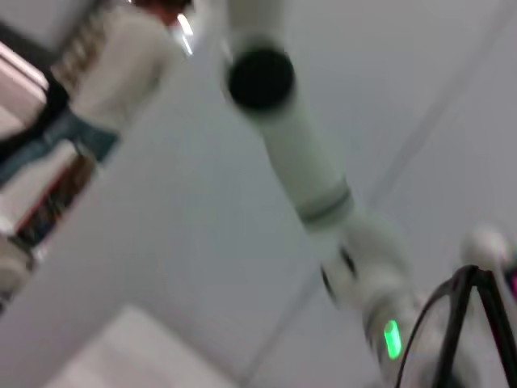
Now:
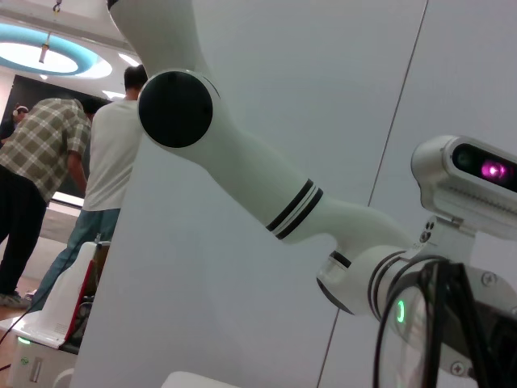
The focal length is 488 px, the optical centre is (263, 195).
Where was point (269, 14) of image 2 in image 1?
out of view
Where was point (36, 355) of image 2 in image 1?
out of view
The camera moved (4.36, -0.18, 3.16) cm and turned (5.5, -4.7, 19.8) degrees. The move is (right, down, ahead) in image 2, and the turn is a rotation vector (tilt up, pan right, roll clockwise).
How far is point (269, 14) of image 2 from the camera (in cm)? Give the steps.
In image 1: out of view, so can't triangulate
Depth by eye: about 73.2 cm
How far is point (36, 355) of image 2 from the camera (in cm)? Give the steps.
In image 1: out of view, so can't triangulate
Depth by eye: about 137.5 cm
